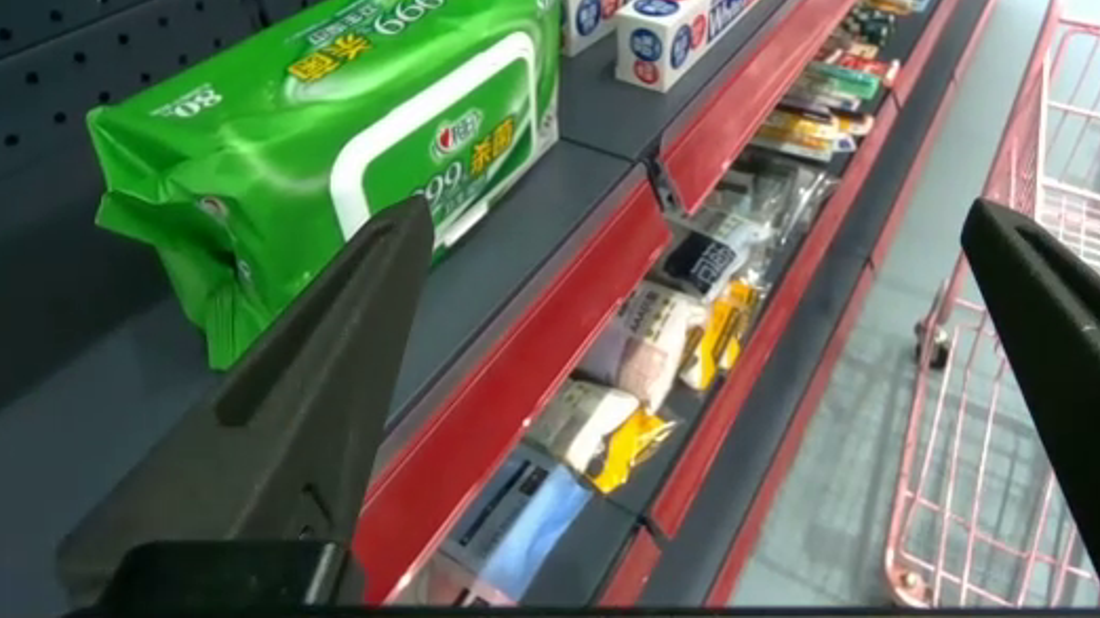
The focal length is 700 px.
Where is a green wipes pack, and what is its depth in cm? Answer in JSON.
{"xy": [338, 110], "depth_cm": 23.5}
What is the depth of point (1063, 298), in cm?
10.1
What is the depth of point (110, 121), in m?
0.217
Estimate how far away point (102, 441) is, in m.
0.263
